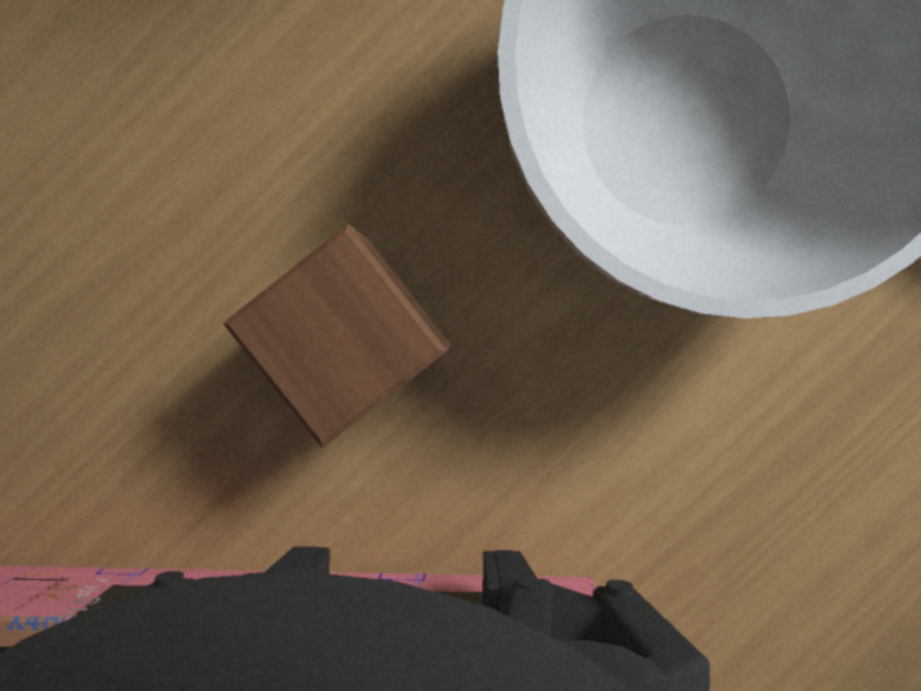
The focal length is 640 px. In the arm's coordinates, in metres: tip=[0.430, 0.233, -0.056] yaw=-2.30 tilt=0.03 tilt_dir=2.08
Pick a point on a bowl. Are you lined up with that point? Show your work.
Bowl: at (721, 143)
Where the gripper would land: (413, 543)
Error right in the image ≈ 0.070 m
Error up in the image ≈ 0.096 m
Image right, in the arm's axes = (cos(yaw), sin(yaw)) = (cos(-2.30), sin(-2.30)) = (-0.666, -0.746)
Image up, in the arm's axes = (-sin(yaw), cos(yaw)) = (0.746, -0.666)
Move = error right · image right + error up · image up = 0.070 · (-0.666, -0.746) + 0.096 · (0.746, -0.666) = (0.025, -0.116) m
Goal = tip + move = (0.430, 0.233) + (0.025, -0.116) = (0.455, 0.117) m
Length of the move = √(0.025² + (-0.116)²) = 0.119 m
Lined up (within 0.02 m)? 0.119 ≥ 0.02, so no
